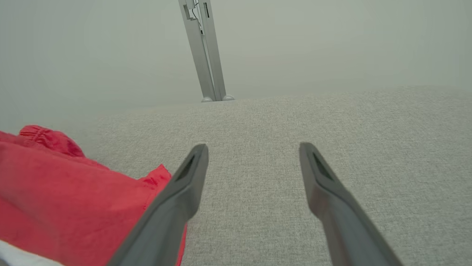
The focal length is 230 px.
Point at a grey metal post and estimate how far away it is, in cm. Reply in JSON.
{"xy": [201, 35], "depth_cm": 62.2}
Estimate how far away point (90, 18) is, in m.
0.606
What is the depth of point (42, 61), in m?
0.683
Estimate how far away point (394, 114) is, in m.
0.315
